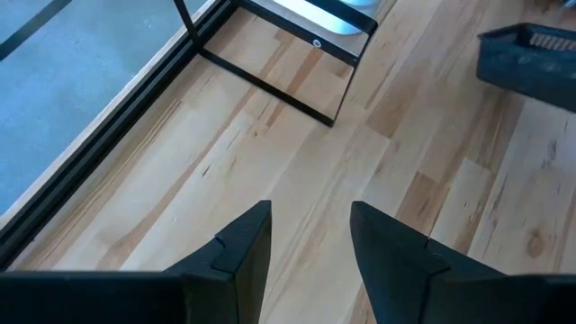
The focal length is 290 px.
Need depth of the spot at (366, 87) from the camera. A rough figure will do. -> 39 centimeters
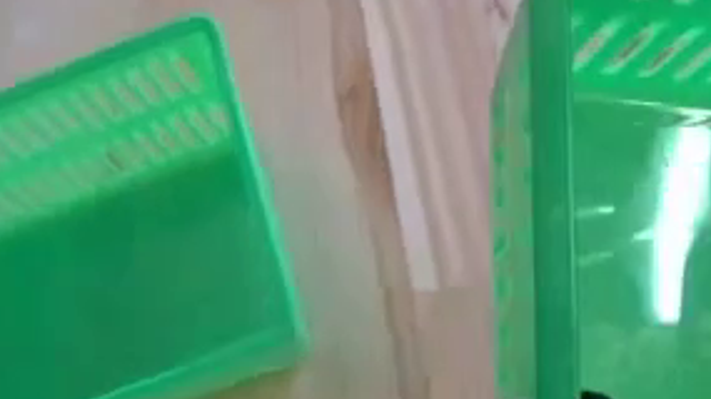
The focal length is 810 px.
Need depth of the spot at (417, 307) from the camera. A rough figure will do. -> 27 centimeters
